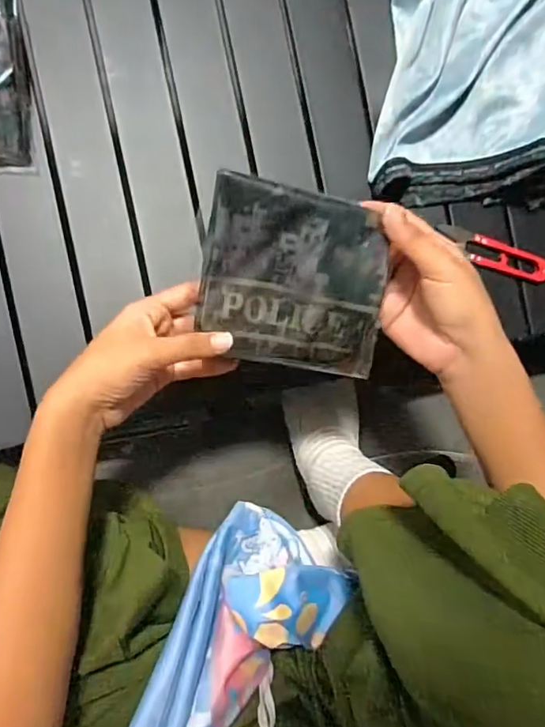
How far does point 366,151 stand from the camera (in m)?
0.498

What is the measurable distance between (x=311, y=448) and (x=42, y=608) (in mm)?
284

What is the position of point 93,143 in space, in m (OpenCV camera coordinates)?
(-0.160, -0.194, 0.462)

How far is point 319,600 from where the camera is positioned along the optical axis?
0.456 metres

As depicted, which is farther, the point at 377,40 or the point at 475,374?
the point at 377,40

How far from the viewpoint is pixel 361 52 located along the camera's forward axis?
515 millimetres

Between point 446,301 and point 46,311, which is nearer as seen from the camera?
point 446,301

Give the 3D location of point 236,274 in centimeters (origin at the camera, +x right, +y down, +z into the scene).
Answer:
(-2.5, -5.9, 35.0)

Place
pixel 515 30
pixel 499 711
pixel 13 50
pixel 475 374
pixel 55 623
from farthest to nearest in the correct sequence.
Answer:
pixel 515 30
pixel 13 50
pixel 475 374
pixel 55 623
pixel 499 711

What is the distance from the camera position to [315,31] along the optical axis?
505mm

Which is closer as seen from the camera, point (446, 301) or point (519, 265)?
point (446, 301)

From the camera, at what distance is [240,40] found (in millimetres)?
488

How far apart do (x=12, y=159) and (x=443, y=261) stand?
0.364 m

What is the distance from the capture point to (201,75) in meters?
0.479

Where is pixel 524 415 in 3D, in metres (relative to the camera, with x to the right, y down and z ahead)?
(0.170, 0.036, 0.357)

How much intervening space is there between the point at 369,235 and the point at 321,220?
0.112 feet

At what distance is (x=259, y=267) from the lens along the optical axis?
350 millimetres

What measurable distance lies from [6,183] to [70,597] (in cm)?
34.5

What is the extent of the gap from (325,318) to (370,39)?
322 millimetres

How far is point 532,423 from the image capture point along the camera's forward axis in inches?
14.12

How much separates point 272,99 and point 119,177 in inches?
6.23

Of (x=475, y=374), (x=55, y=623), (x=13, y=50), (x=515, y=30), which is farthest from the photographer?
(x=515, y=30)

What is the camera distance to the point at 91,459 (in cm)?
34.0
